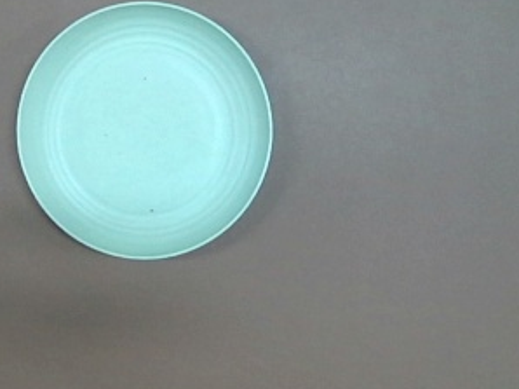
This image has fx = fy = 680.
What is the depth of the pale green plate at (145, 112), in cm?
59.8
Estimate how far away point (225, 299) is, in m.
0.634
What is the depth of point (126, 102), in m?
0.611
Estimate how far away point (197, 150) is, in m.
0.615
